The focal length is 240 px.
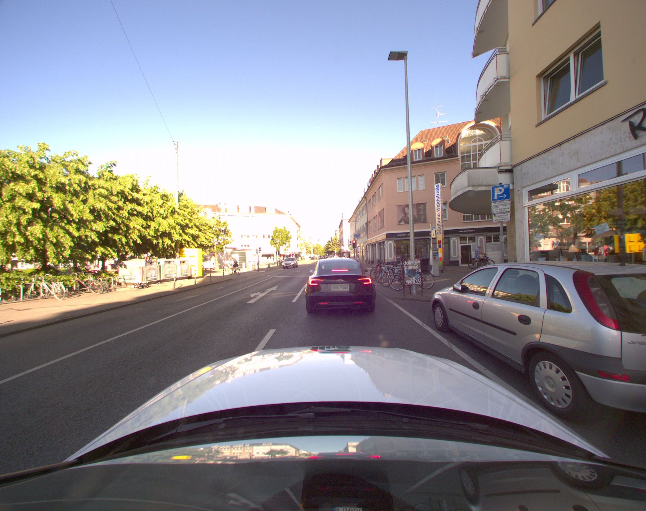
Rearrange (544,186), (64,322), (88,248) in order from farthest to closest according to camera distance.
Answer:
(88,248) > (544,186) > (64,322)

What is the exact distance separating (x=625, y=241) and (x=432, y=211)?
20957 mm

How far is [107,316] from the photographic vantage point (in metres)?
7.39

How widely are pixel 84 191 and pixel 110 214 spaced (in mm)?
1525

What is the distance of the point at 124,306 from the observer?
30.0ft

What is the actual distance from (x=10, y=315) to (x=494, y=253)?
3099cm

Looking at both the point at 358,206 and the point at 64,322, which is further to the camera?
the point at 358,206

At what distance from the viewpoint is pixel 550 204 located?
8.22 meters

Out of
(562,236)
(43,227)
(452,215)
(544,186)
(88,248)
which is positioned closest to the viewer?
(562,236)

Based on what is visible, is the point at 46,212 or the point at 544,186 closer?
the point at 544,186

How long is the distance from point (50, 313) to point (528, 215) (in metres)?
15.8

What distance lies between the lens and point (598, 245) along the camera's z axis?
6091 millimetres

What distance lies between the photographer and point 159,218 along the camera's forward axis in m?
16.3

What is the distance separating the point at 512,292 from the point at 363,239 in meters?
42.3

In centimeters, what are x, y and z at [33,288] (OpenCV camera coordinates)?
(-1241, 145, 1021)

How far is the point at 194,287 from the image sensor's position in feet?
46.4

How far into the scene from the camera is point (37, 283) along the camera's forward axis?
33.9 ft

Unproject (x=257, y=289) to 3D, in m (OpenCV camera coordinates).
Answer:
(-3.47, 1.72, 12.04)

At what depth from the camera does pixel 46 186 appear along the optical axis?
11.0m

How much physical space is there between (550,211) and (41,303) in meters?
19.1

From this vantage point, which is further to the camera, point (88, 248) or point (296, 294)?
point (88, 248)

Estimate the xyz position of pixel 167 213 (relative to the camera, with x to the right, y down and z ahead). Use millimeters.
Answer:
(-11856, -2979, 17912)

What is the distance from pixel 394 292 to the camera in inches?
370
